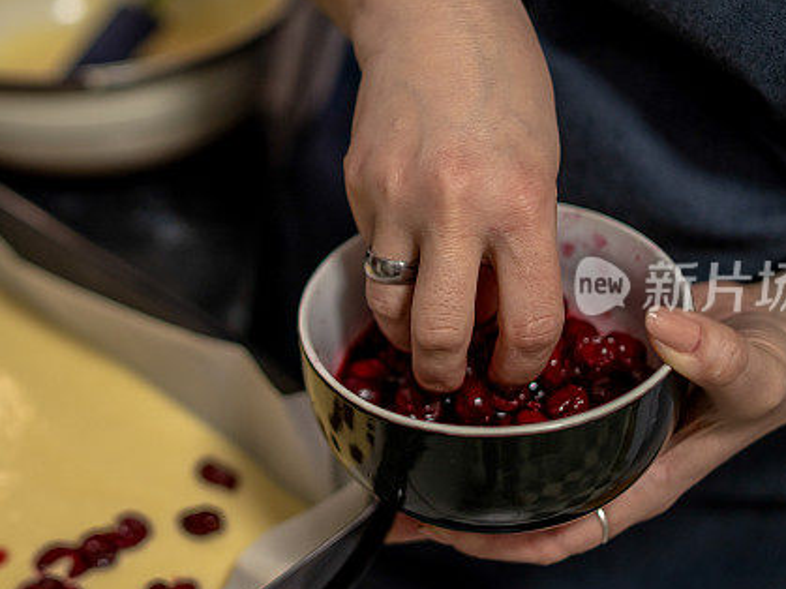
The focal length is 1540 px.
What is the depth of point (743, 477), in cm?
68.1
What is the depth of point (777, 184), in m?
0.636
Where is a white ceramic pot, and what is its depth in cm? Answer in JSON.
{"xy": [44, 14], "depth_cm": 95.6}
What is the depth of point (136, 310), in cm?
73.0
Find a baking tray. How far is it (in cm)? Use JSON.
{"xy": [57, 248], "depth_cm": 75.2}
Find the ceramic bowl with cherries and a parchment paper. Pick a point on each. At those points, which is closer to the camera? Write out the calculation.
Ceramic bowl with cherries: pixel (490, 419), depth: about 55.8 cm
Parchment paper: pixel (117, 329), depth: about 74.3 cm
Comparison: 55.8 < 74.3
Answer: ceramic bowl with cherries
